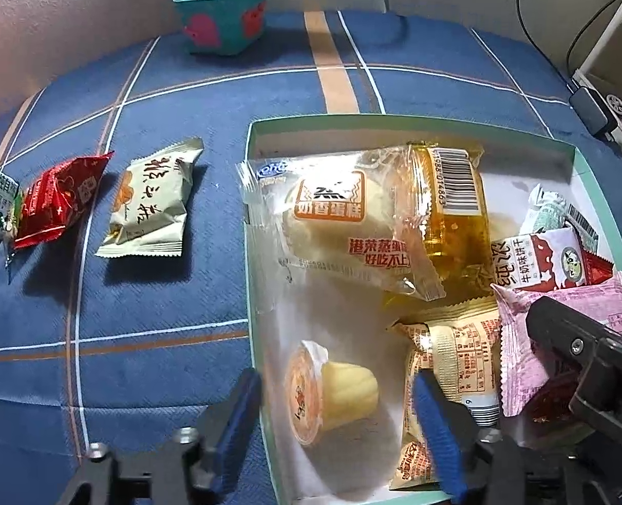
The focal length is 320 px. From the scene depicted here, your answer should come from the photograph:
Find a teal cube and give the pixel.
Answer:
(224,14)

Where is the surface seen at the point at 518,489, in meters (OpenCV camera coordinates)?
(0.046, 0.052, 0.044)

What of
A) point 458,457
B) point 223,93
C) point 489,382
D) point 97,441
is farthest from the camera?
point 223,93

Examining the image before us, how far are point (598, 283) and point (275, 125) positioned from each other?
248mm

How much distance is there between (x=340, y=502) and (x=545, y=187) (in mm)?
289

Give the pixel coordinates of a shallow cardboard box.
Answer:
[255, 270]

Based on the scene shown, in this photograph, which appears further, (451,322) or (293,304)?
(293,304)

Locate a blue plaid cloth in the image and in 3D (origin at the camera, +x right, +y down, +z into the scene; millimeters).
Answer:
(157, 311), at (-94, 33, 174)

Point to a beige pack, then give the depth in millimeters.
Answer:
(445, 368), 125 millimeters

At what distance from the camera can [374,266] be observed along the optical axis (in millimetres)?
134

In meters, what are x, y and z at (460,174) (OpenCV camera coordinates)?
(0.081, -0.045, 0.157)

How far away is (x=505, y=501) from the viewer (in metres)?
0.04

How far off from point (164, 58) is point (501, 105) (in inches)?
14.59

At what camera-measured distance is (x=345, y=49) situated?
0.28m

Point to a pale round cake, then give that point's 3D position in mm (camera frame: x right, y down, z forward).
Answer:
(337, 219), at (11, -14, 131)

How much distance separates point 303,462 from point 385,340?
0.08 meters

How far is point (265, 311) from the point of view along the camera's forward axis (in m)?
0.17

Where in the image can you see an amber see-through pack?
(450, 219)

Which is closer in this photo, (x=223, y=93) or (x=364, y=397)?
(x=364, y=397)

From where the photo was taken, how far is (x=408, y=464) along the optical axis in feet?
0.41

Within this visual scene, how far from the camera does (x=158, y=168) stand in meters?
0.19

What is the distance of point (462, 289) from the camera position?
0.483 feet

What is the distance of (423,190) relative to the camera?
155 millimetres
